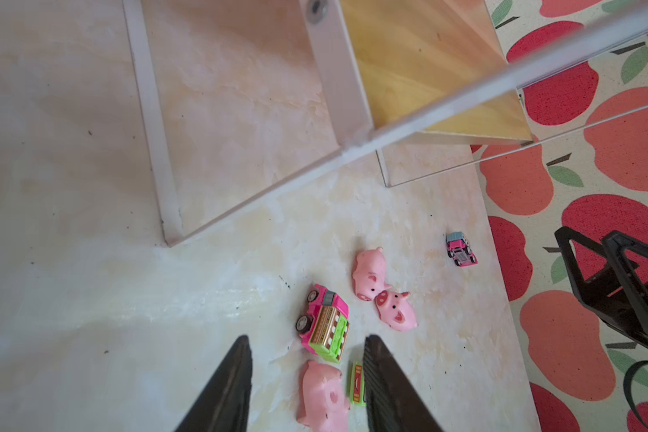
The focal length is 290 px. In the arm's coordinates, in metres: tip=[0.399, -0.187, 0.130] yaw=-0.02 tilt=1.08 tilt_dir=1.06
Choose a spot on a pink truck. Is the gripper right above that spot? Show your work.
Pink truck: pixel (461, 249)
Where the gripper would land: (175, 338)
Gap right in the image ≈ 0.410 m
Gap up in the image ≈ 0.103 m
Image right, in the arm's axes = (cos(yaw), sin(yaw)) = (cos(-0.02), sin(-0.02)) = (1.000, -0.020)
Image up, in the arm's axes = (-sin(yaw), cos(yaw)) = (0.020, 1.000)
Move = gap right × image right + gap up × image up = 0.410 × (1.000, -0.020) + 0.103 × (0.020, 1.000) = (0.412, 0.095) m
Target = tip + move = (0.399, -0.187) + (0.412, 0.095) = (0.811, -0.092) m
Distance to move = √(0.412² + 0.095²) = 0.423 m
Lined up (within 0.02 m)? 0.423 ≥ 0.02, so no
